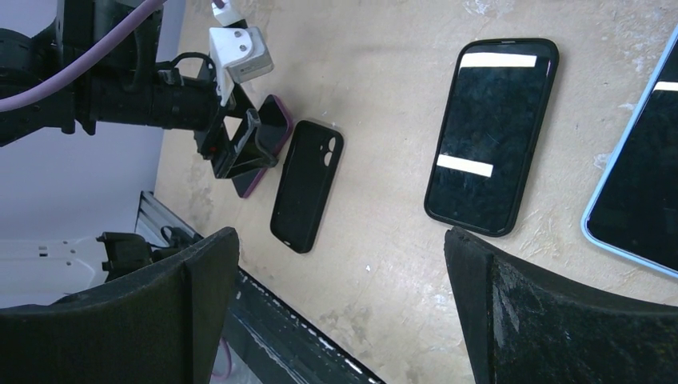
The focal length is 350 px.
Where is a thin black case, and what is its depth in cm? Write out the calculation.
Pixel: (317, 144)
Edges: (286, 244), (322, 126)
Size in the image = √((322 − 286)² + (244 − 126)²) = 123 px
Actual size ≈ 15.2 cm
Depth = focal length × actual size ÷ size in the image = 350 × 15.2 ÷ 123 = 43.3 cm
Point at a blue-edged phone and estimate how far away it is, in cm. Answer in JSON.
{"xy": [629, 220], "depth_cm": 21.1}
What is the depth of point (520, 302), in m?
0.086
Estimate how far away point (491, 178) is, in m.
0.269
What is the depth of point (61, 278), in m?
0.416
